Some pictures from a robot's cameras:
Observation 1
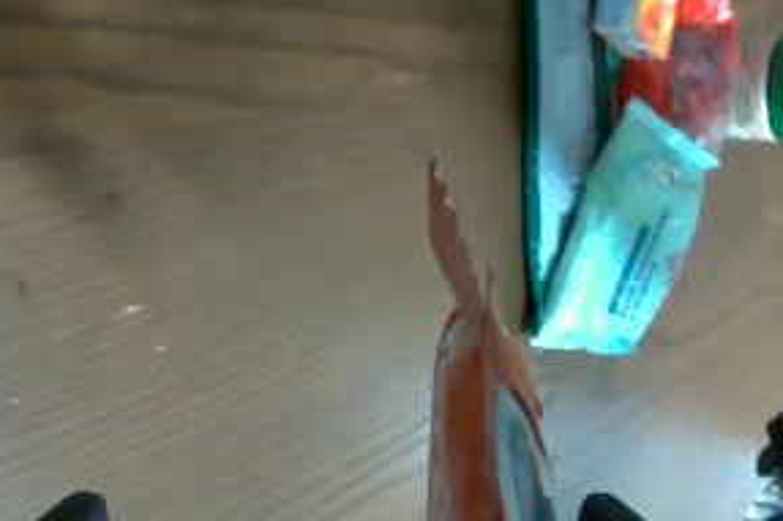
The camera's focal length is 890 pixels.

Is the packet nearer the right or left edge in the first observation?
Right.

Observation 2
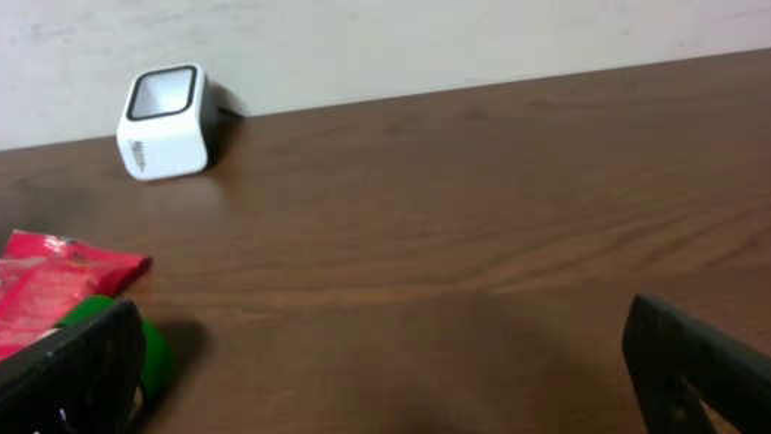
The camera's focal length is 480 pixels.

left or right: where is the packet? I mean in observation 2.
Left.

